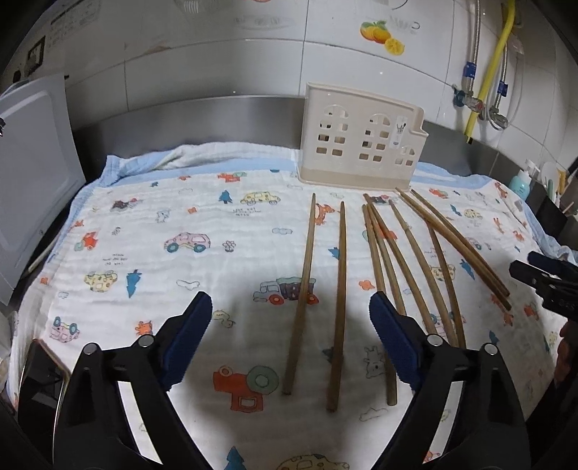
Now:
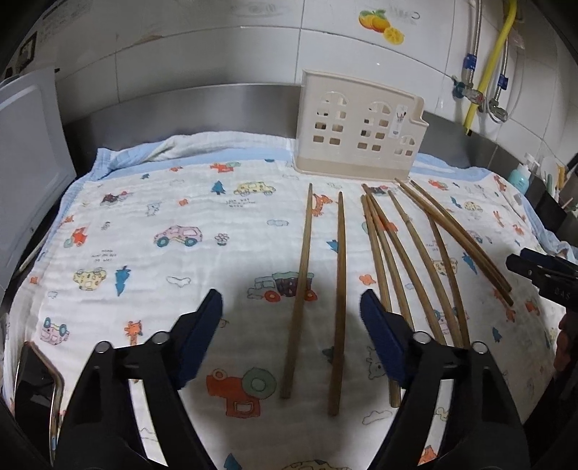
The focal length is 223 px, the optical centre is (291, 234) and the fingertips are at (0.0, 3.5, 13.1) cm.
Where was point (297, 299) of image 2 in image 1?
[300, 302]
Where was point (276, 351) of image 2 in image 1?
[279, 350]
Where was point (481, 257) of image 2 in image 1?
[479, 263]
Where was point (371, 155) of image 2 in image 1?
[372, 165]
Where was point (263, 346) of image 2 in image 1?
[267, 345]
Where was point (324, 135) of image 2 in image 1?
[327, 146]
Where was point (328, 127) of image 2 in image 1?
[331, 139]
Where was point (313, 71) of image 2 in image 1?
[315, 85]
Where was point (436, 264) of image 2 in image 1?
[434, 271]
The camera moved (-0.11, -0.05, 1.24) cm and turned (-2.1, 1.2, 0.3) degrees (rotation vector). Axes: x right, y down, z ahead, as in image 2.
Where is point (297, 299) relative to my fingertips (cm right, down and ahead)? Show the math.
In image 1: (300, 302)
Lens distortion: small
Without the rotation = (300, 302) rotated by (2.1, -1.2, -0.3) degrees = (296, 293)
Shift in y = 293 - 299 = -6 px, too small to triangulate
Estimated depth ≈ 16.8 cm
Right of the camera = (x - centre x) · depth / focal length = (297 - 291) · 16.8 / 223 = 0.5 cm
Down from the camera = (y - centre y) · depth / focal length = (299 - 234) · 16.8 / 223 = 4.9 cm
Offset = (right, down, depth) - fingertips = (0.5, 4.9, 16.8) - (0.0, 3.5, 13.1) = (0.5, 1.4, 3.7) cm
Is that point where the fingertips would close? no
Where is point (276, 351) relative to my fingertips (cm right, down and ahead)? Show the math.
In image 1: (279, 350)
Lens distortion: large, but it mostly cancels out here
Without the rotation = (279, 350) rotated by (2.1, -1.2, -0.3) degrees = (275, 340)
Shift in y = 340 - 351 = -11 px
Pixels from centre = 340 - 234 = 106 px
Depth = (focal length · move down - pixels from centre · move ahead) / shift = (223 · (-0.05) - 106 · 1.24) / (-11) = (-11.15 - 131.44) / (-11) = -142.59 / (-11) = 13.0 cm
Right of the camera ≈ -1.0 cm
Down from the camera ≈ 7.6 cm
Offset = (right, down, depth) - fingertips = (-1.0, 7.6, 13.0) - (0.0, 3.5, 13.1) = (-1.0, 4.1, -0.1) cm
Is that point where the fingertips would close? no
